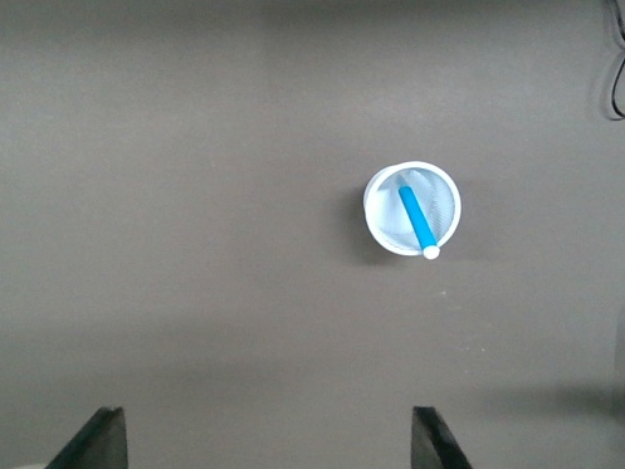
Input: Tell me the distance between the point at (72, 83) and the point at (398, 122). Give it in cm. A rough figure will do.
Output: Around 38 centimeters, point to point.
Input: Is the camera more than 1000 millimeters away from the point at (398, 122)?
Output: No.
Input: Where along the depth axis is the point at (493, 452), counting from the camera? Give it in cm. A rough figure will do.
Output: I'd say 60 centimeters.
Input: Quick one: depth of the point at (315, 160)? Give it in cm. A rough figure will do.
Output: About 56 centimeters from the camera.
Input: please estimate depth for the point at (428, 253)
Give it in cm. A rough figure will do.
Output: The point at (428, 253) sits about 46 centimeters away.
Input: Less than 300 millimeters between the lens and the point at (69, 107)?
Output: No.
